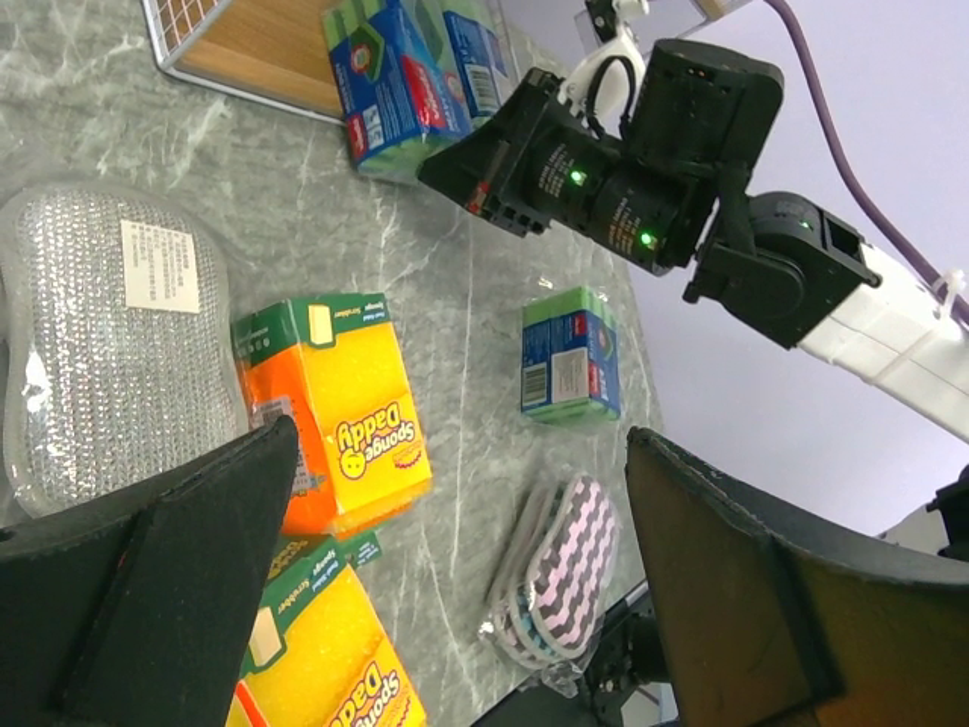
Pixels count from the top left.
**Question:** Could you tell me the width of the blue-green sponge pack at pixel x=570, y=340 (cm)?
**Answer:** 9.3 cm

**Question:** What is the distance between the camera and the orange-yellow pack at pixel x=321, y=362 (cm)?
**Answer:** 30.8 cm

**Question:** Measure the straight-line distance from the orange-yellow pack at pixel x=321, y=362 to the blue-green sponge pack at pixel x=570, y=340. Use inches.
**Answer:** 11.9 in

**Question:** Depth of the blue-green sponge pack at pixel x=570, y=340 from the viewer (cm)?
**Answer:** 55.9 cm

